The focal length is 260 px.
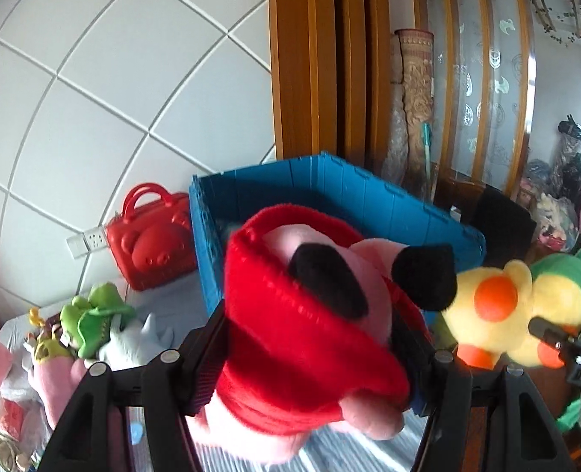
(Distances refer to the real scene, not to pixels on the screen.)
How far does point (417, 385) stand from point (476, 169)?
1.433 m

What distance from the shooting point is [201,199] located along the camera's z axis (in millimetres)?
522

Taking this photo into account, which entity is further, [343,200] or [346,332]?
[343,200]

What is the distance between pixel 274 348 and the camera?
8.4 centimetres

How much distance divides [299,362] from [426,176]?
131.2 cm

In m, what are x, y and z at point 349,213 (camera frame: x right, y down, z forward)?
(0.159, -0.060, 0.693)

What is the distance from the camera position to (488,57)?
2.518ft

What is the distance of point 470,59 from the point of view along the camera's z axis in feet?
2.878

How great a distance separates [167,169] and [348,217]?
24.23 inches

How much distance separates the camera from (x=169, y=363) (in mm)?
69

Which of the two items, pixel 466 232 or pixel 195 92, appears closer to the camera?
pixel 466 232

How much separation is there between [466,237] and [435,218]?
0.077m

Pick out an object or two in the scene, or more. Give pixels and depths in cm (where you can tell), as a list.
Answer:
- green plush (95, 319): 47.3 cm
- white panelled wall (112, 75): 56.4 cm
- red hood (305, 324): 7.7 cm
- striped bed cover (326, 469)
- red plastic carry case (155, 242): 66.4 cm
- grey plush (142, 340): 46.4 cm

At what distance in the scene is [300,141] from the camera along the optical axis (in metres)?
0.891

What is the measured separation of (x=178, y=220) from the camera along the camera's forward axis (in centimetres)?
69.8

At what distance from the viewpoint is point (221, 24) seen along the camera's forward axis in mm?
649

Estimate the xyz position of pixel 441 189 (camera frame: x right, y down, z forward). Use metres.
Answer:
(0.600, -0.187, 0.911)

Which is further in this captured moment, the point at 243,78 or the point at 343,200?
the point at 243,78
